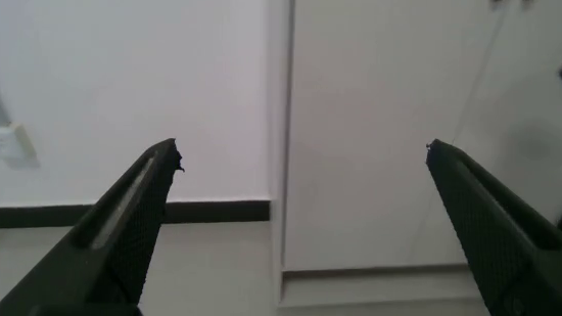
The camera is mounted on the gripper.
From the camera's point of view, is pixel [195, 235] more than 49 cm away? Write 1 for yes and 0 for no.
1
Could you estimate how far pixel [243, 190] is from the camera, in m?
0.61 m.
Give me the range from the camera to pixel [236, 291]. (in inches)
21 in.
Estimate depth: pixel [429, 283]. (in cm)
56 cm.
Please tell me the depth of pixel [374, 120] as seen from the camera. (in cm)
34 cm.
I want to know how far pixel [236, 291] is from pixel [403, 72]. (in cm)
42 cm.
